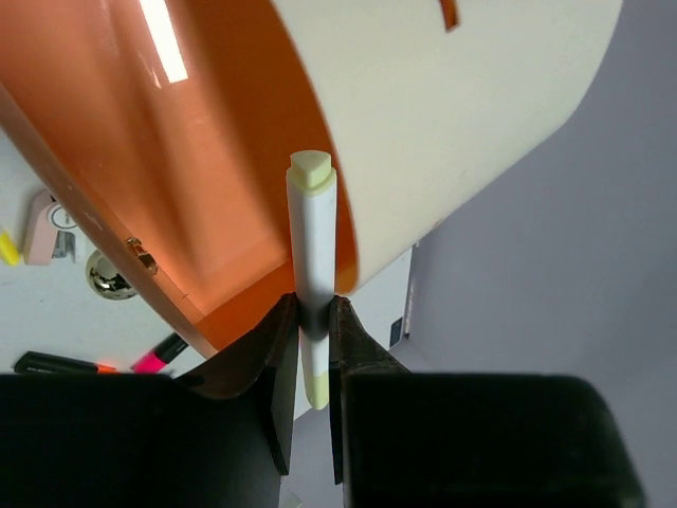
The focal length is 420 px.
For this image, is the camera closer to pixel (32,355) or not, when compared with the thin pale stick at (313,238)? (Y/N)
N
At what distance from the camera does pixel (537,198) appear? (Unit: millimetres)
It's roughly 511 millimetres from the lens.
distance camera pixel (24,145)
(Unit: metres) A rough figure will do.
About 0.10 metres.
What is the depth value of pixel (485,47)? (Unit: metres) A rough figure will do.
0.15 metres or so.
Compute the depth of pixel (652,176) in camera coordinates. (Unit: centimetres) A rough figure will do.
The camera is 39 centimetres from pixel (652,176).
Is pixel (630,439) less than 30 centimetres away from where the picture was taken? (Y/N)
N
